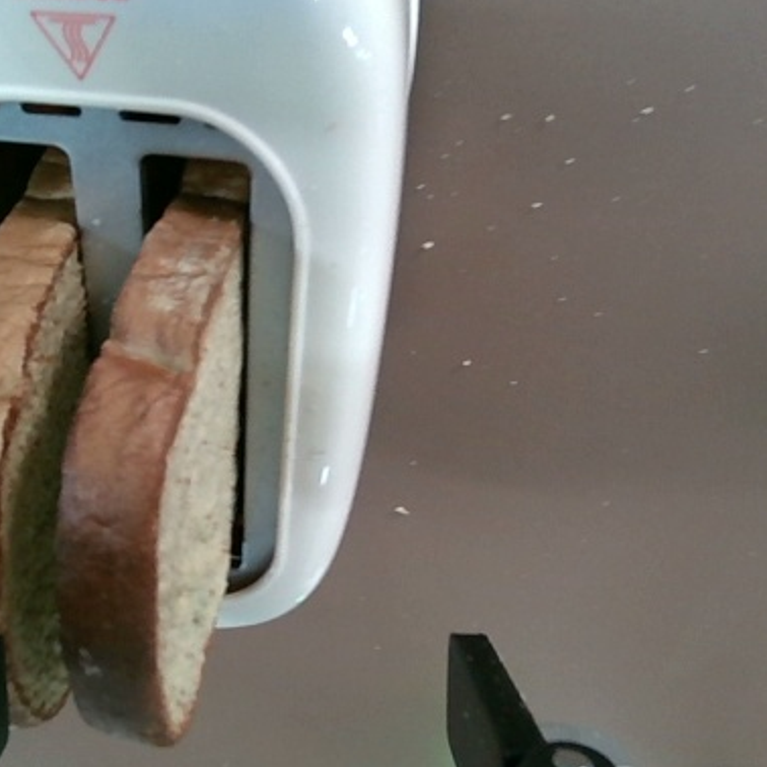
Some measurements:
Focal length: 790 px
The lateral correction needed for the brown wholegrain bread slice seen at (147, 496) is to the left.
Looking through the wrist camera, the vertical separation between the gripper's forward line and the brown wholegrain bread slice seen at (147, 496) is 0.039 metres up.
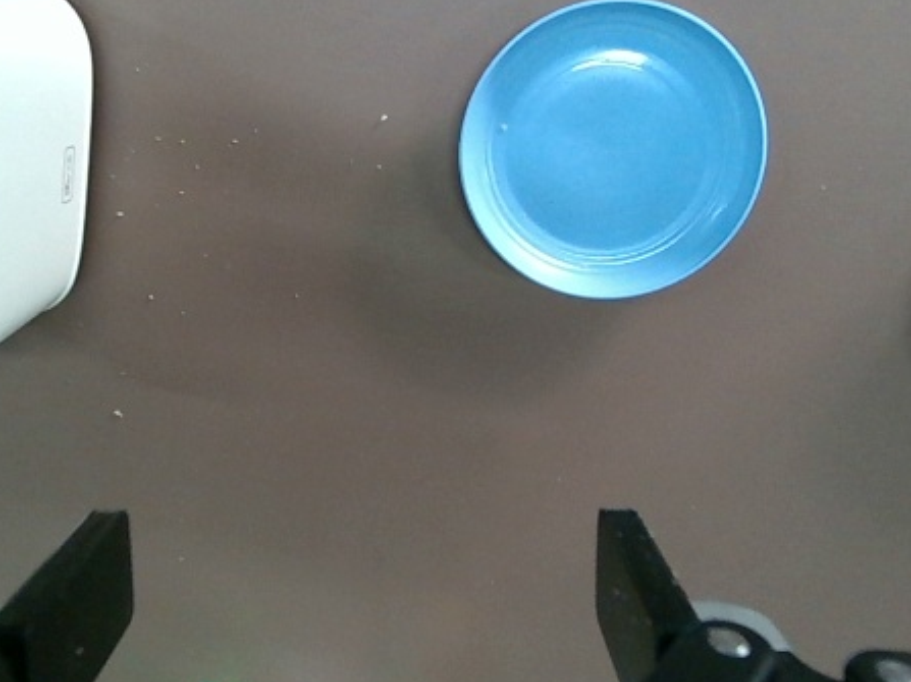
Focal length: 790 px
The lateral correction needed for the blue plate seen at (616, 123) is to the right.
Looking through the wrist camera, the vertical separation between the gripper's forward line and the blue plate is 0.100 metres up.
